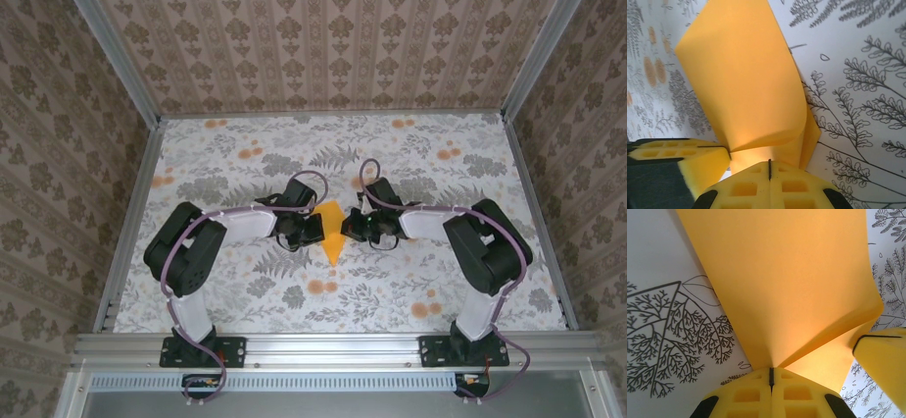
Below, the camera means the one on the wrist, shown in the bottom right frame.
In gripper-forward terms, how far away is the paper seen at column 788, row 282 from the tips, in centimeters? Estimated 1.2 centimeters.
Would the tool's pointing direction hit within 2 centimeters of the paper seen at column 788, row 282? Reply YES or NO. NO
